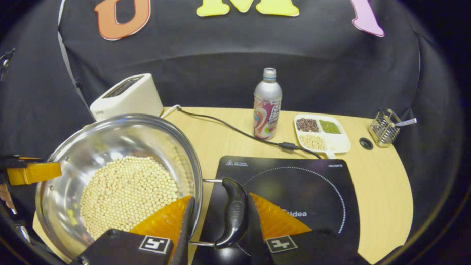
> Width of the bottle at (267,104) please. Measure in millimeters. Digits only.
63
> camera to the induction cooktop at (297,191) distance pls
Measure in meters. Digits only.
0.238
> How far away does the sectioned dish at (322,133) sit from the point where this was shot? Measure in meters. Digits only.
0.395
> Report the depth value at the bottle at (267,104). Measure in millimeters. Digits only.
337
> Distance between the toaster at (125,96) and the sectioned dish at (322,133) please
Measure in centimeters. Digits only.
54.1
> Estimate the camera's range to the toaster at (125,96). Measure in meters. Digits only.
0.358
